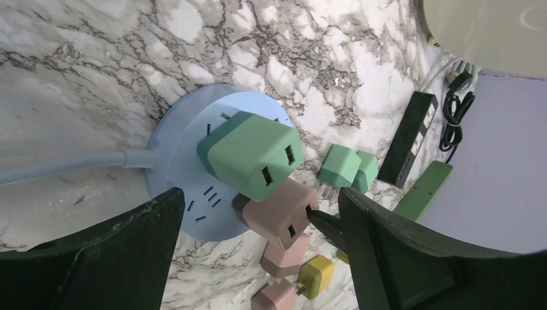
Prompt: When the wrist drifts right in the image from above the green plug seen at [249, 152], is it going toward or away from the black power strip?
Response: toward

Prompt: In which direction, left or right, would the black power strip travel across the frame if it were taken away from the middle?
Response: right

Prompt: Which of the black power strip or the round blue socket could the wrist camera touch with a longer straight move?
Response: the black power strip

